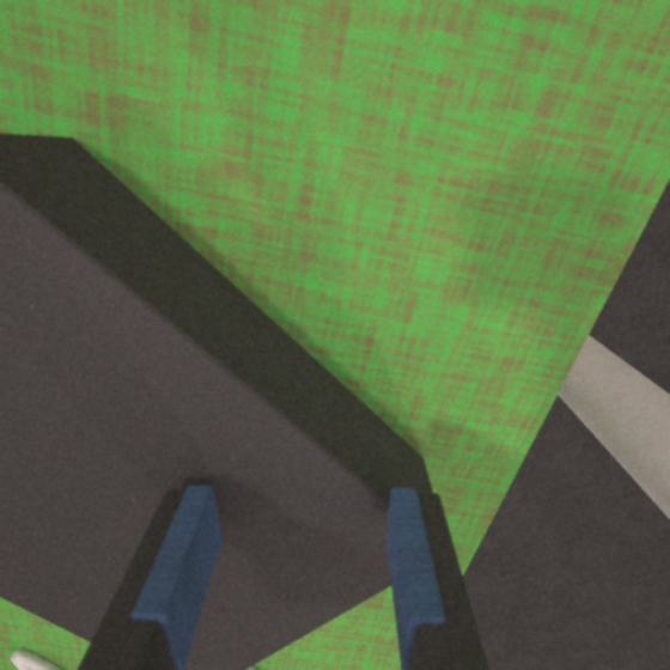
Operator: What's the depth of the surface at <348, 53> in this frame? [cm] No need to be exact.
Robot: 12
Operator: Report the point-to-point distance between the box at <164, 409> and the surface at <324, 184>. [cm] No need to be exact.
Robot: 9
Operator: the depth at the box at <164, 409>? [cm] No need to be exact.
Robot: 11
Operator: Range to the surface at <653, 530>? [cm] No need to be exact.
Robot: 109
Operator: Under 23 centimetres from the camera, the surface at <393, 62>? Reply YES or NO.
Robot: YES
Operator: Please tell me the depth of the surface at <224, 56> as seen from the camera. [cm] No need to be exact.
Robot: 12
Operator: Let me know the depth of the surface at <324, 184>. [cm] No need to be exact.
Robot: 14
